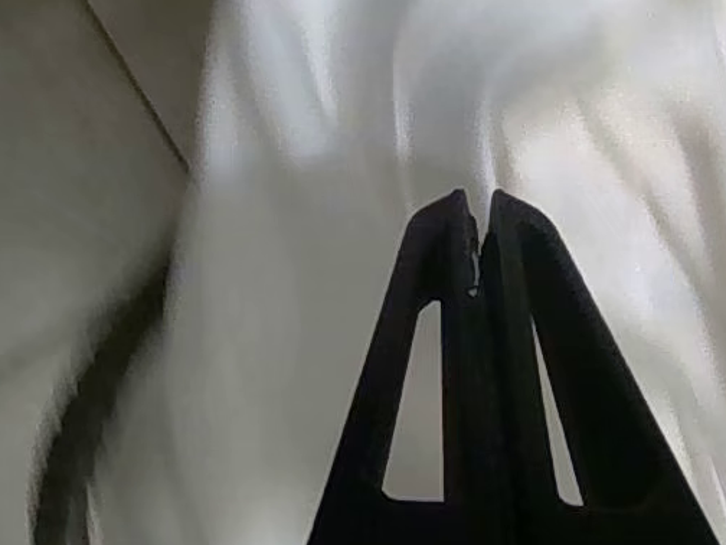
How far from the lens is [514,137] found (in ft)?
0.487

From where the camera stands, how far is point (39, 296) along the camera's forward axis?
0.594 m

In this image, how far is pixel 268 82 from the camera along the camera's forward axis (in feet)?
0.542

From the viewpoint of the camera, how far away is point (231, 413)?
0.577 ft

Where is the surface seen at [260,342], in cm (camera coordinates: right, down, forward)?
(-1.9, 1.3, 17.2)

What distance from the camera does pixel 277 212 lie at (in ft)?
0.551

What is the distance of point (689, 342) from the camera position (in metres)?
0.155

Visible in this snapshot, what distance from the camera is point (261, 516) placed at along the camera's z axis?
0.579 ft

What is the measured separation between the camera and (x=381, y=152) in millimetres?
157

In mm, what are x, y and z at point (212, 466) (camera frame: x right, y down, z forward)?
(-28, 37, 178)

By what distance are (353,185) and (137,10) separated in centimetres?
44.9

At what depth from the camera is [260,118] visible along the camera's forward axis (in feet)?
0.549

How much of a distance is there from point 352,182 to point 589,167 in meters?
0.040

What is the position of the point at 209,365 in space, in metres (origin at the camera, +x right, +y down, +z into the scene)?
(-0.029, 0.017, 0.177)
